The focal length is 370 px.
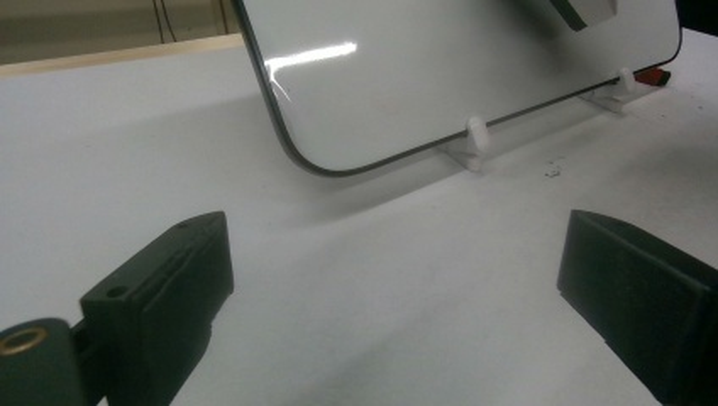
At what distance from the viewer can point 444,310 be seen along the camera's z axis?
0.563 ft

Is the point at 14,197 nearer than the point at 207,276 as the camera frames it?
No

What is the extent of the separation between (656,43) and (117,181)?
44.2 centimetres

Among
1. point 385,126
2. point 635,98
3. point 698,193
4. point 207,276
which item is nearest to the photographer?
point 207,276

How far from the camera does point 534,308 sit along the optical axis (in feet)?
0.568

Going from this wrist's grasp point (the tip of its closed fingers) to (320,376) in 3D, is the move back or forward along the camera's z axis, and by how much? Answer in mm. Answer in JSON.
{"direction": "forward", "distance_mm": 35}

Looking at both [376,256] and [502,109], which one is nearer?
[376,256]

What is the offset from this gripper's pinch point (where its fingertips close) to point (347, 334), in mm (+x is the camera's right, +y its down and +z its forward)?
(-15, 50, 48)

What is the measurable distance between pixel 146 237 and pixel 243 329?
8.2 cm

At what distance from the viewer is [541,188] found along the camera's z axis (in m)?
0.237

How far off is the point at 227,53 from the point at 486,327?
0.353m

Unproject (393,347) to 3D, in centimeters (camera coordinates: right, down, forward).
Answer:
(1.5, 6.2, 15.8)

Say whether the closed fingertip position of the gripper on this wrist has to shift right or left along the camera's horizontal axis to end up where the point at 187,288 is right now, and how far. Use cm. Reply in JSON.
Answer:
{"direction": "left", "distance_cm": 4.2}

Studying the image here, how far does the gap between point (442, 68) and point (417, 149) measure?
0.179 feet

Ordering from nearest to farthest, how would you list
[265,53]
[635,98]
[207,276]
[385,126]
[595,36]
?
[207,276]
[265,53]
[385,126]
[595,36]
[635,98]

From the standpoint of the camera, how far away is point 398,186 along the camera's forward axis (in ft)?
0.767

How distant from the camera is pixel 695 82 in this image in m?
0.365

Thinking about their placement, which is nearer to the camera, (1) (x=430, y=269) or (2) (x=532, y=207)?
(1) (x=430, y=269)

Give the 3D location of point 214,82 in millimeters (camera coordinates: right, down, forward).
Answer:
(-130, -109, 328)

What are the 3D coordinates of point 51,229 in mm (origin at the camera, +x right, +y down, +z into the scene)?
(-169, 14, 200)

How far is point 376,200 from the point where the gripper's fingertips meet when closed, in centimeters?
11.1

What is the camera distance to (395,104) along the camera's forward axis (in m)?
0.210

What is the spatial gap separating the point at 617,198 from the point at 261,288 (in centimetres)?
22.3

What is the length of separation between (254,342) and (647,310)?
139mm

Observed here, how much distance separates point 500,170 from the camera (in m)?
0.249

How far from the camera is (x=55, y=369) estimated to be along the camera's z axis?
49 mm

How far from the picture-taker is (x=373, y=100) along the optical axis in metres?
0.204
